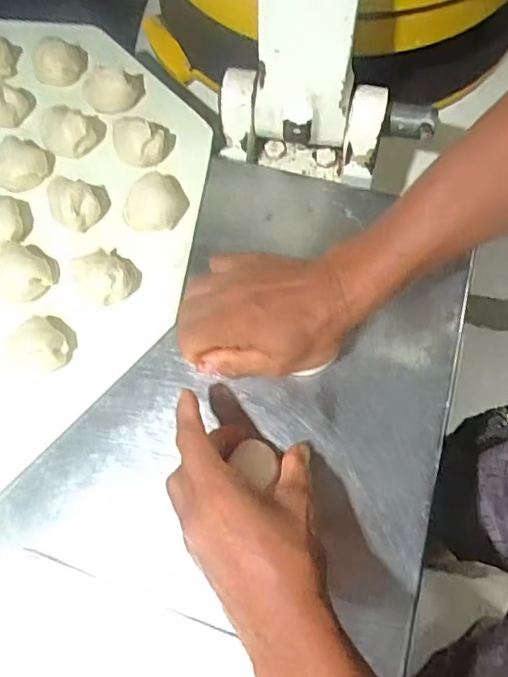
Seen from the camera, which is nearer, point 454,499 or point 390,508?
point 390,508

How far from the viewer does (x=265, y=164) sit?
54.6 centimetres

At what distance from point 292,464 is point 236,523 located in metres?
0.067

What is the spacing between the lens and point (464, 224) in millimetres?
356

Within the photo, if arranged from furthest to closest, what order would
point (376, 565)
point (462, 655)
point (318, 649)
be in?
point (462, 655), point (376, 565), point (318, 649)

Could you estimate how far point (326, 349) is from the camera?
16.12 inches

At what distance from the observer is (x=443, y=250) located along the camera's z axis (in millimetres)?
369

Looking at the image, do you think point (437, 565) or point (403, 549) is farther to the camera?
point (437, 565)

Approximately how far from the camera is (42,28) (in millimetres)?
569

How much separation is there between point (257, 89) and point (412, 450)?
1.050ft

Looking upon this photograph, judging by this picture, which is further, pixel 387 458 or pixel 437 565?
pixel 437 565

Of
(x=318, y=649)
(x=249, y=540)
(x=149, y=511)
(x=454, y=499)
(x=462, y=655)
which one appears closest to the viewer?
(x=318, y=649)

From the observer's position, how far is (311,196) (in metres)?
0.505

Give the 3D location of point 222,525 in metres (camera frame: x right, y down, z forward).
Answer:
(-0.018, 0.108, 0.331)

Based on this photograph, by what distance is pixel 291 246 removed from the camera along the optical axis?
0.490 m

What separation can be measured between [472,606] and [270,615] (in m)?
0.946

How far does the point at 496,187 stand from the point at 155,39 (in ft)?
1.473

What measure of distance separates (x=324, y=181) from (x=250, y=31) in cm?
15.7

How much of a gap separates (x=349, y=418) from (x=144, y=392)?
159 mm

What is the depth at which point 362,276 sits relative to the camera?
391 millimetres

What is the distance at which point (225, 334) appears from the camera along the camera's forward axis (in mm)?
405

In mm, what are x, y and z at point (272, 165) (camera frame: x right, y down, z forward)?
(18, -167, 543)

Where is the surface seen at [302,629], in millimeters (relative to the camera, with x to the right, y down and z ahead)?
(25, 151, 298)
